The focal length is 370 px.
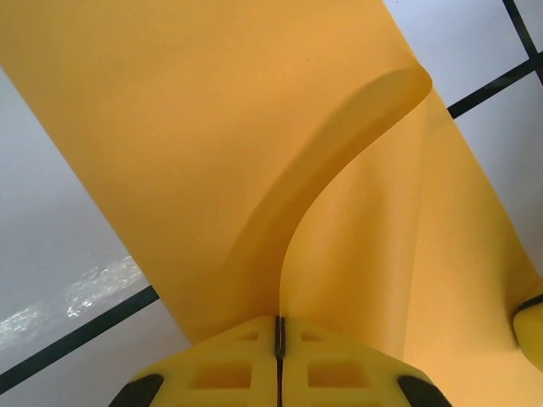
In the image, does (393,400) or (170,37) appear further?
(170,37)

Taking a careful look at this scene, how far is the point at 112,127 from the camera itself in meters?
0.089

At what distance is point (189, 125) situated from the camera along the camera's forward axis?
92 mm

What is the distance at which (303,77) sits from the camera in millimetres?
99

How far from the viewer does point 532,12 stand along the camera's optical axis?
0.114 metres

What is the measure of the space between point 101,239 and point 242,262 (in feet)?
0.114

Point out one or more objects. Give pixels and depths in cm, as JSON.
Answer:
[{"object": "paper", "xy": [212, 117], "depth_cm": 9.4}]

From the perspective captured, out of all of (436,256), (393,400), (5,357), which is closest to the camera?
(393,400)

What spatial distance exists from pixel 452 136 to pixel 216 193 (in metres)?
0.071

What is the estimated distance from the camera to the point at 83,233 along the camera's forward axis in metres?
0.087

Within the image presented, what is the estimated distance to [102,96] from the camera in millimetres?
88

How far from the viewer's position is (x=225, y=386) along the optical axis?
7.1cm

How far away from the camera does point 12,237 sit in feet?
0.276

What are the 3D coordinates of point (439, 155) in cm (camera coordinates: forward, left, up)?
(10.6, -4.9, 1.4)

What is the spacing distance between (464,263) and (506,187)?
0.028m

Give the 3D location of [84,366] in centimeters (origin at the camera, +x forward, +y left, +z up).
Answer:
(8.7, 4.5, -3.9)
